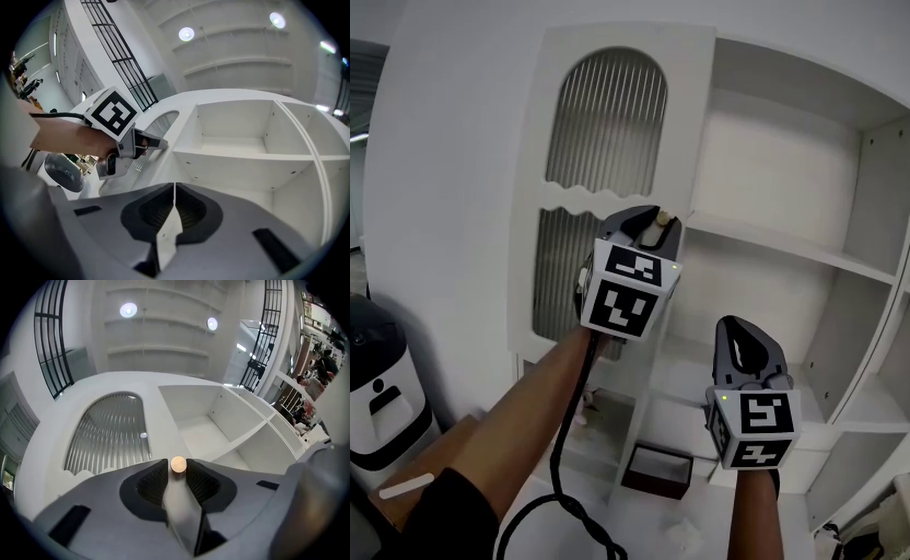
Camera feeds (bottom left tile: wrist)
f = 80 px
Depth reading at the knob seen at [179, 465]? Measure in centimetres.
9.7 cm
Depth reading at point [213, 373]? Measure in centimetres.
432.3 cm
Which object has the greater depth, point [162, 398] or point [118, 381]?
point [118, 381]
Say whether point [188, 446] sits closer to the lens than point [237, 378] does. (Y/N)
Y
